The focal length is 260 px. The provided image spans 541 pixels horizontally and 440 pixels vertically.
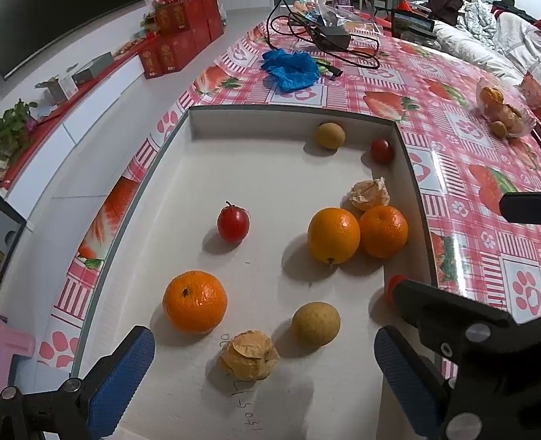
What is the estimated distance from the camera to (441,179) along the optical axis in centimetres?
22.3

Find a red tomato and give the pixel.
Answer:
(390, 287)

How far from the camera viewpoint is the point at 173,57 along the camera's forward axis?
1709 mm

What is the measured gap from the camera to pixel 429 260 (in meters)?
0.14

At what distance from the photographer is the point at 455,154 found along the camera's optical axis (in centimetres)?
24.7

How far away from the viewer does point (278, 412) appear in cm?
12.0

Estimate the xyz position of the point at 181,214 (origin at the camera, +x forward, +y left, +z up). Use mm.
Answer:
(209, 73, 5)

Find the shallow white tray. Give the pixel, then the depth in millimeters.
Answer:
(168, 154), 220 millimeters

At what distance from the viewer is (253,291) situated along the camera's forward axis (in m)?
0.17

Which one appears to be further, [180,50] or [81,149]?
[180,50]

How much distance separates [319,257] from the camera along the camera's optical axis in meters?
0.16

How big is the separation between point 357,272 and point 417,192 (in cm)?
7.5

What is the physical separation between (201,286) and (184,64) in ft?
7.46

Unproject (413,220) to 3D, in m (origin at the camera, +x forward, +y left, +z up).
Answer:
(0.171, -0.103, 0.002)

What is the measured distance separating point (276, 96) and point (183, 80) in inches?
67.40

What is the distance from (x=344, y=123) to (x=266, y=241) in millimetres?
141

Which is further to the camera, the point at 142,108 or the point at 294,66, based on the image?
the point at 142,108

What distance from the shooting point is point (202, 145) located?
0.851ft

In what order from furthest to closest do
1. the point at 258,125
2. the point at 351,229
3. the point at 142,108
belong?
the point at 142,108, the point at 258,125, the point at 351,229
